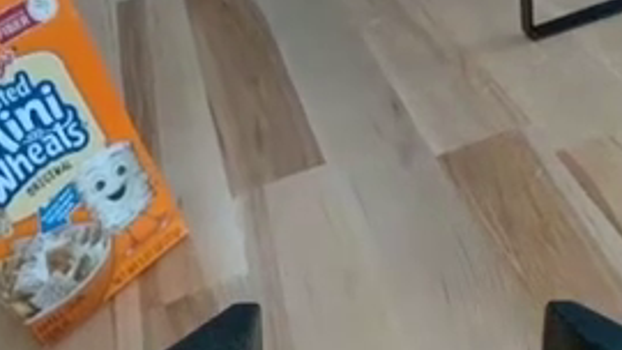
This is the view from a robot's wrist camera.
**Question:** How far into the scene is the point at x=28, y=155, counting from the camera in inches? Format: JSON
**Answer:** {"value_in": 10.1}

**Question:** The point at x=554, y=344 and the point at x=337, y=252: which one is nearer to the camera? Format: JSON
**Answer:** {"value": "point at x=554, y=344"}

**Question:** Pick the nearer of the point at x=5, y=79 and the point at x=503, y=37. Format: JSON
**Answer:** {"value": "point at x=5, y=79"}

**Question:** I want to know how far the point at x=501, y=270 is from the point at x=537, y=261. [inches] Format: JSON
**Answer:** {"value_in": 0.5}

